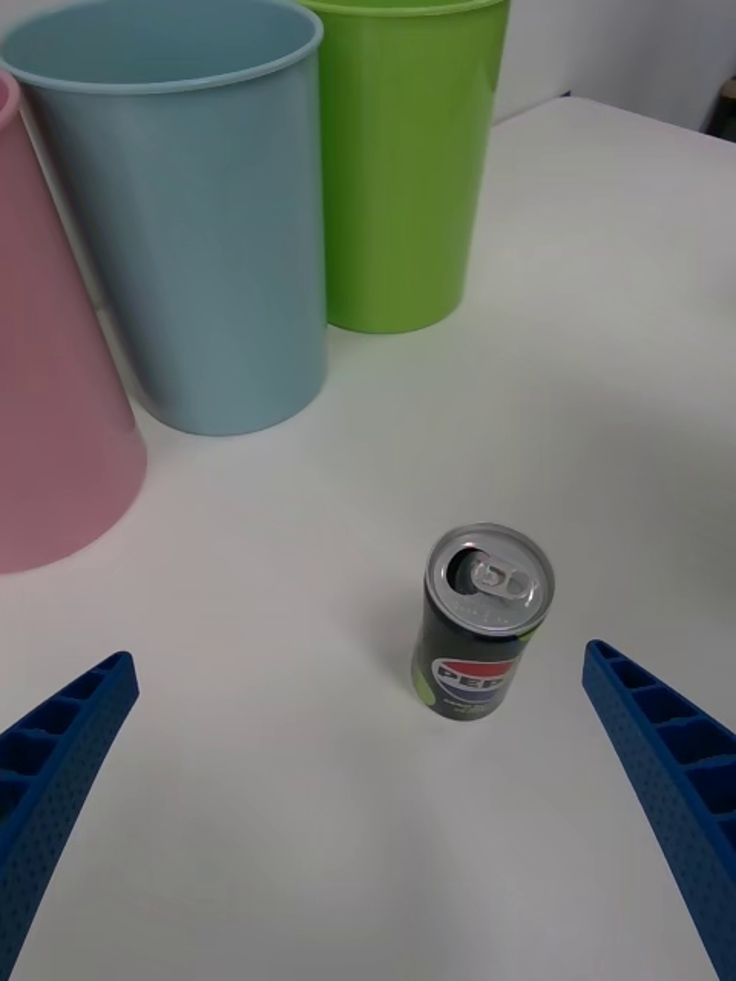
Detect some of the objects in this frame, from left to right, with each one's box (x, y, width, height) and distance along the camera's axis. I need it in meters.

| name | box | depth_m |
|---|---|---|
| blue plastic bin | [0, 0, 327, 434] | 0.275 |
| pink plastic bin | [0, 72, 146, 501] | 0.333 |
| green plastic bin | [305, 0, 204, 333] | 0.362 |
| black pepsi can | [412, 523, 143, 197] | 0.240 |

